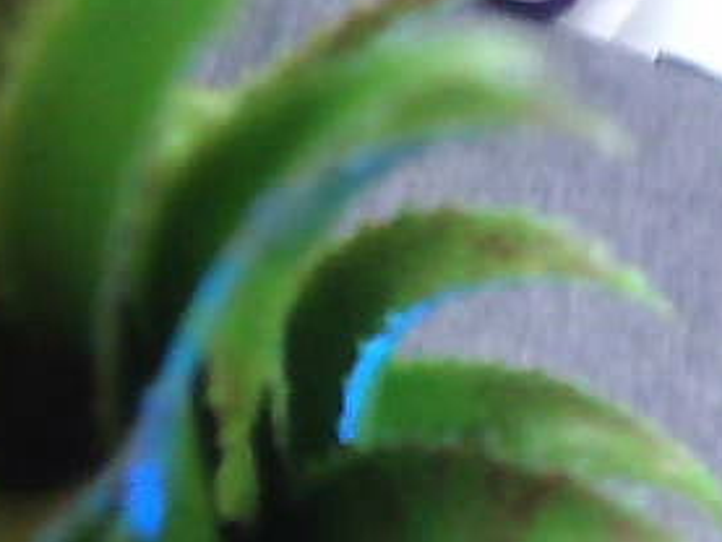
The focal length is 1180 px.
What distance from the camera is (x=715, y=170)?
317 mm

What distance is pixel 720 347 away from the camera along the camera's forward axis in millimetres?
294

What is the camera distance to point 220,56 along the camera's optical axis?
0.308 m

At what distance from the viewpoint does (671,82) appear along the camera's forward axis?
32.7 centimetres

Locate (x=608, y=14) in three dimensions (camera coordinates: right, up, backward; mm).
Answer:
(79, 83, -372)

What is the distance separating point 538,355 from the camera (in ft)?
0.942

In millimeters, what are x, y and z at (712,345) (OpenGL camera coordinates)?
(89, -19, -294)

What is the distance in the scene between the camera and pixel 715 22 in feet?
1.247

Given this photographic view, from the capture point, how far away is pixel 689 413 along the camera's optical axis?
28.4 centimetres

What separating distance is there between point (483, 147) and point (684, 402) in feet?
0.277

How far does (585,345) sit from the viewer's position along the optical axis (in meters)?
0.290

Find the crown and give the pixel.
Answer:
(196, 389)
